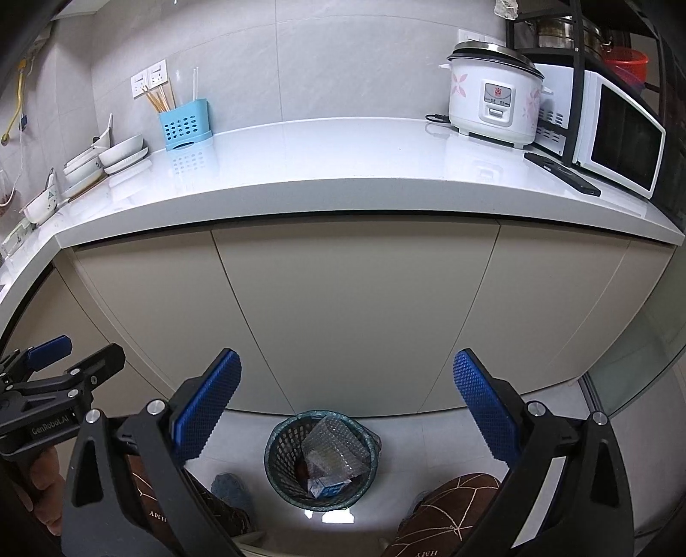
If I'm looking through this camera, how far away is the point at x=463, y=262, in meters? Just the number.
0.349
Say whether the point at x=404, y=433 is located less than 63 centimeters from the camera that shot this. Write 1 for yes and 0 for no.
0
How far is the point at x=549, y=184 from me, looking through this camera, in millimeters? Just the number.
287
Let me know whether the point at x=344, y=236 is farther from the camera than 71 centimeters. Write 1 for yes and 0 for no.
0
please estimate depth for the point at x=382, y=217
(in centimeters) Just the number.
30.4
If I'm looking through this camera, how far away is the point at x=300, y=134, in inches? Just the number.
18.4
